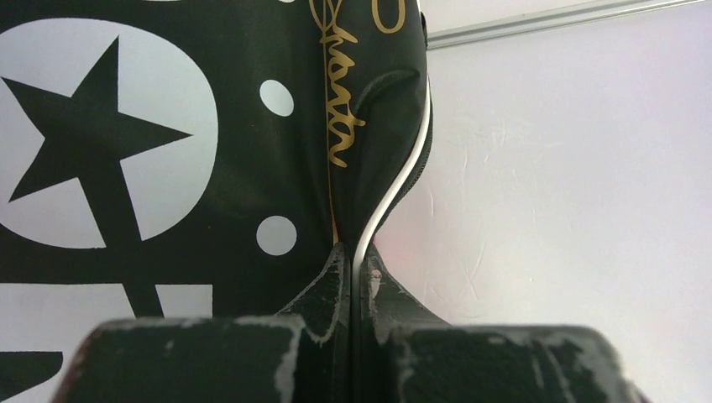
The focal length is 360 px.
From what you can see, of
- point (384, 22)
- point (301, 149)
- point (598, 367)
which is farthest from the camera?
point (301, 149)

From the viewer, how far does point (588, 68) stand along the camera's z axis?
71.1 centimetres

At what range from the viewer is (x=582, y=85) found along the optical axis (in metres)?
0.72

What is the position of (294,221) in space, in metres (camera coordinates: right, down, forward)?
(-0.025, 0.007, 0.135)

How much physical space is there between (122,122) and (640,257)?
86.1cm

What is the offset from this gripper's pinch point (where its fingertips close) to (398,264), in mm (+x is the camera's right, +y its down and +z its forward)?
(88, 126, 707)

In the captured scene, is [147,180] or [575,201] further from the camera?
[575,201]

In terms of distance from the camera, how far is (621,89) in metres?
0.70

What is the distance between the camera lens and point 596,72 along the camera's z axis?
70.7cm

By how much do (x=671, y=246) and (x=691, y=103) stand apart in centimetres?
26.7

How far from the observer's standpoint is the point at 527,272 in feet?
2.52

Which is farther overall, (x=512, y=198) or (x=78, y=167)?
(x=512, y=198)

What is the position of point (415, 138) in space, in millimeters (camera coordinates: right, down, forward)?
(15, -18, 102)

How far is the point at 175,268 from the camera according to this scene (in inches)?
4.98

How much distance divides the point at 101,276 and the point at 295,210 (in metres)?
0.07

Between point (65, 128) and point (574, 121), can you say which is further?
point (574, 121)

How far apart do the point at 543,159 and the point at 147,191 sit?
2.533 ft

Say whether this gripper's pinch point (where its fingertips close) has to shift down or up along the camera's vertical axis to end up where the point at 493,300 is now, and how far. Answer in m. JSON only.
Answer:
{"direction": "down", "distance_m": 0.195}

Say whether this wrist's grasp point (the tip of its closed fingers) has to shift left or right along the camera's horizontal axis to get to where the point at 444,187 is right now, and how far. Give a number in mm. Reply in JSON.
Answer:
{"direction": "right", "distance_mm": 187}

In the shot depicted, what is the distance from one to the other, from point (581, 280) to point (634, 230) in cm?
13.7

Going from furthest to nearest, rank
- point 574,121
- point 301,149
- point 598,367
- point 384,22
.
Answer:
1. point 574,121
2. point 301,149
3. point 384,22
4. point 598,367

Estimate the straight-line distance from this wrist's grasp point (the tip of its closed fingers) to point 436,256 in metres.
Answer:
0.71

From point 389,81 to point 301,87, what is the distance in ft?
0.14

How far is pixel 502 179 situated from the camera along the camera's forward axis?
0.78 m

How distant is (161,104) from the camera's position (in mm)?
129

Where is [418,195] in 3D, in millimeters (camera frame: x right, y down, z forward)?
(130, -17, 833)

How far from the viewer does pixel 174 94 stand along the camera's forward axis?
13.0 centimetres
